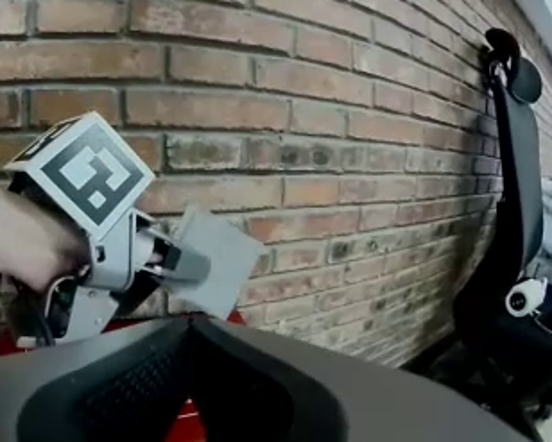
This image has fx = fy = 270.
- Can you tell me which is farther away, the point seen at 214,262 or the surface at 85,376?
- The point seen at 214,262.
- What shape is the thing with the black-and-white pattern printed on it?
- It is shaped like a cube.
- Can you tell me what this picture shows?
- A hand holds a gripper device with a black-and-white marker cube on it in front of a brick wall, with a black office-style chair off to the right.
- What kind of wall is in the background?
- A brick wall
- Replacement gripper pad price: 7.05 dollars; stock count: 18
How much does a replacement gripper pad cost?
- A replacement gripper pad costs 7.05 dollars.
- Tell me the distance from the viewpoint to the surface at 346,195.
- Approx. 51.5 centimeters.
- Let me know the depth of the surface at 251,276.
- Approx. 46.3 centimeters.
